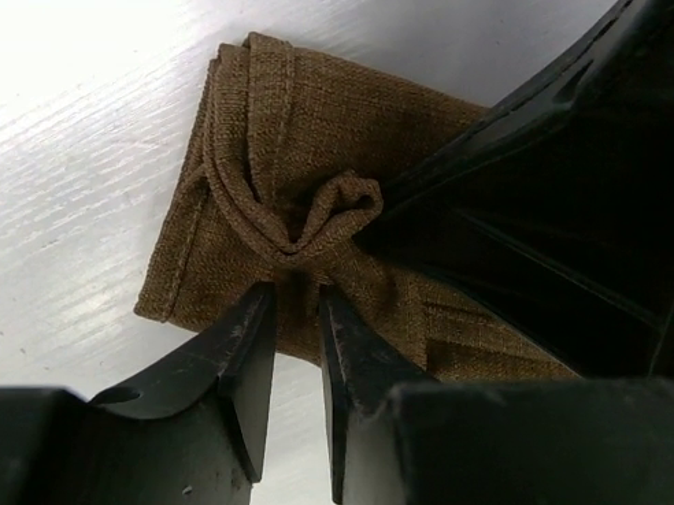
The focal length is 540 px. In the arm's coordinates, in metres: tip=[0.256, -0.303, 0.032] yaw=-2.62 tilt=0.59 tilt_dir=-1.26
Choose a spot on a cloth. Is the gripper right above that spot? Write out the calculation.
Cloth: pixel (300, 132)
Where the gripper would land: (294, 283)
Error right in the picture ≈ 0.002 m
Error up in the picture ≈ 0.045 m
Picture right, in the arm's axes = (cos(yaw), sin(yaw)) = (cos(-2.62), sin(-2.62)) = (-0.867, -0.498)
Picture up, in the arm's axes = (-sin(yaw), cos(yaw)) = (0.498, -0.867)
Move = error right · picture right + error up · picture up = 0.002 · (-0.867, -0.498) + 0.045 · (0.498, -0.867) = (0.021, -0.040) m
New position = tip + move = (0.256, -0.303) + (0.021, -0.040) = (0.277, -0.343) m
Length of the move = √(0.021² + (-0.040)²) = 0.045 m
Lined up (within 0.02 m)? 0.045 ≥ 0.02, so no
